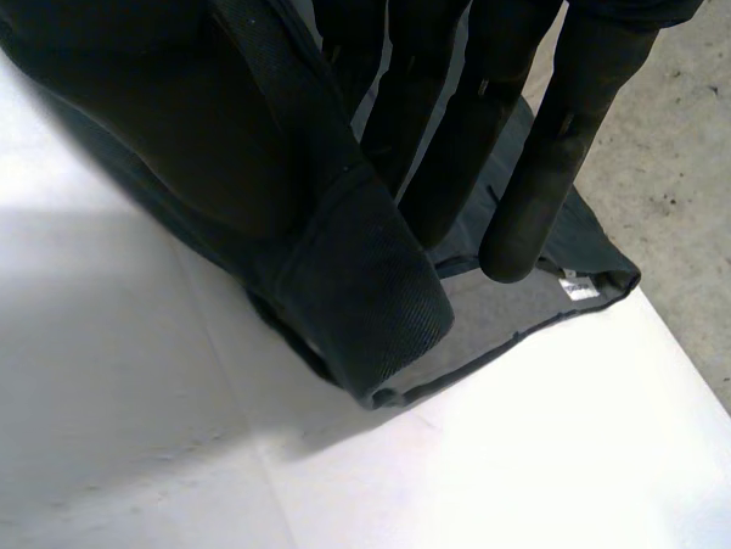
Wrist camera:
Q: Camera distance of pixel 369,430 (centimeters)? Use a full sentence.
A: Pixel 369,430 sits 15.3 cm from the camera.
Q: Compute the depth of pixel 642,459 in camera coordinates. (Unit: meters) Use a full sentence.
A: The camera sees pixel 642,459 at a depth of 0.272 m.
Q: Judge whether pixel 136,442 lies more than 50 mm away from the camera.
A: Yes.
